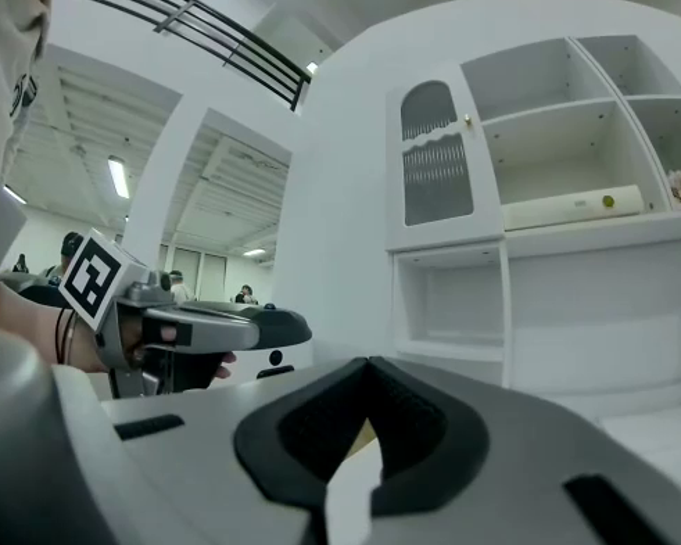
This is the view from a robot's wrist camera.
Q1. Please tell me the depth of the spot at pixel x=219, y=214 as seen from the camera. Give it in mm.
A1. Approximately 3486 mm.

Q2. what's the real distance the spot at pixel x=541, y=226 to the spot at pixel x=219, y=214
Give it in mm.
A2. Approximately 4211 mm.

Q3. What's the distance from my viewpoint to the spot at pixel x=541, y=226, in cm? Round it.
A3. Approximately 30 cm.

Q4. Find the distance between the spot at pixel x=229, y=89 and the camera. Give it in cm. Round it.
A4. Approximately 124 cm.

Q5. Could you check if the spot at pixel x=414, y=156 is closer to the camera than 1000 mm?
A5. Yep.

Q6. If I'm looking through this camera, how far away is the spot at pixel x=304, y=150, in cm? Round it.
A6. Approximately 156 cm.

